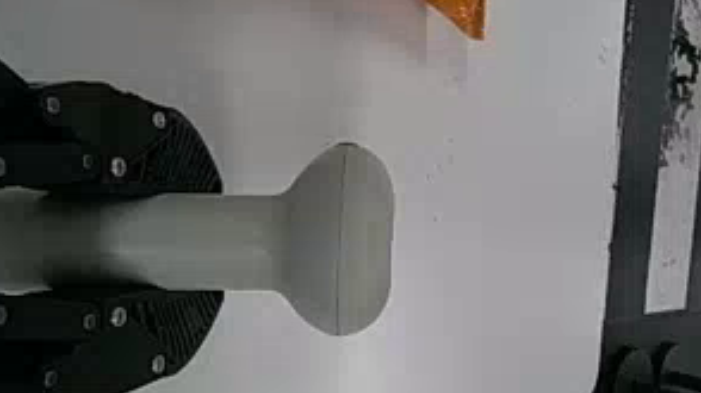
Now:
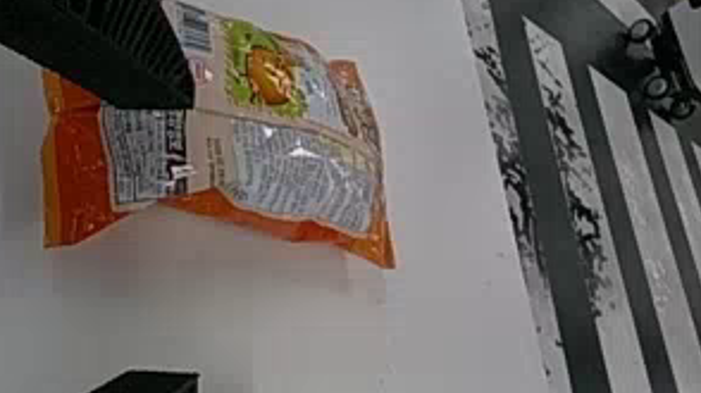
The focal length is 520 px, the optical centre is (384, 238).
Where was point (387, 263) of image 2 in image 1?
[475, 31]
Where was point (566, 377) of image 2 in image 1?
[610, 219]
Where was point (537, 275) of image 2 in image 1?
[613, 110]
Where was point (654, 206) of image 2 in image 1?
out of view
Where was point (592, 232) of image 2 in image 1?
[688, 74]
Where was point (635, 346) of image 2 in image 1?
[691, 204]
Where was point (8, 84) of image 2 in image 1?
out of view
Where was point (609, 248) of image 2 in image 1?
[700, 96]
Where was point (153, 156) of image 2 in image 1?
out of view
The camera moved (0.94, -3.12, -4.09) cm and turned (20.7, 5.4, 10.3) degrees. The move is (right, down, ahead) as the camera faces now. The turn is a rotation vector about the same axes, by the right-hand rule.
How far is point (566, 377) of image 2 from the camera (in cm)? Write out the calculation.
Match in image 1: (610, 219)
Lens distortion: small
Corrected for the turn = (610, 219) rotated by (-20.7, -5.4, -10.3) degrees = (571, 372)
Disparity in x = 571 - 566 = 5 px, too small to triangulate
Depth ≈ 195.7 cm
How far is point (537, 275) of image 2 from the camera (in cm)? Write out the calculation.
Match in image 1: (613, 110)
Lens distortion: small
Corrected for the turn = (613, 110) rotated by (-20.7, -5.4, -10.3) degrees = (542, 269)
Disparity in y = 269 - 275 = -6 px, too small to triangulate
Depth ≈ 203.7 cm
